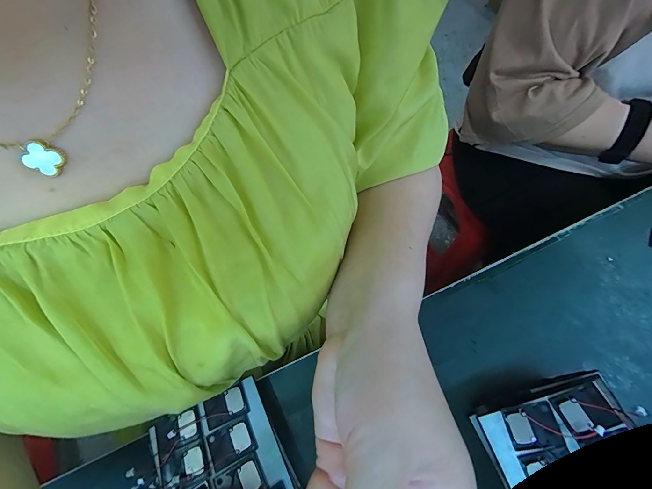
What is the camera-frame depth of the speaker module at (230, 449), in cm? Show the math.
Edge pixels: (210, 454), (250, 434)
True size across the view ≈ 3.2 cm
Size in the image = √((250 - 210)² + (454 - 434)²) = 45 px
Focal length ≈ 300 px
Depth = focal length × true size / size in the image = 300 × 3.2 / 45 = 21.3 cm
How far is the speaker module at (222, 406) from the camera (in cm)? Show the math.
Edge pixels: (205, 416), (244, 397)
True size across the view ≈ 3.4 cm
Size in the image = √((244 - 205)² + (416 - 397)²) = 43 px
Depth = focal length × true size / size in the image = 300 × 3.4 / 43 = 23.7 cm
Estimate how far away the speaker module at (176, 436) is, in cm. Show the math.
Edge pixels: (157, 444), (198, 428)
True size across the view ≈ 3.2 cm
Size in the image = √((198 - 157)² + (444 - 428)²) = 44 px
Depth = focal length × true size / size in the image = 300 × 3.2 / 44 = 21.8 cm
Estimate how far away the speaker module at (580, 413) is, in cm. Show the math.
Edge pixels: (571, 389), (603, 436)
True size across the view ≈ 3.6 cm
Size in the image = √((603 - 571)² + (436 - 389)²) = 57 px
Depth = focal length × true size / size in the image = 300 × 3.6 / 57 = 18.9 cm
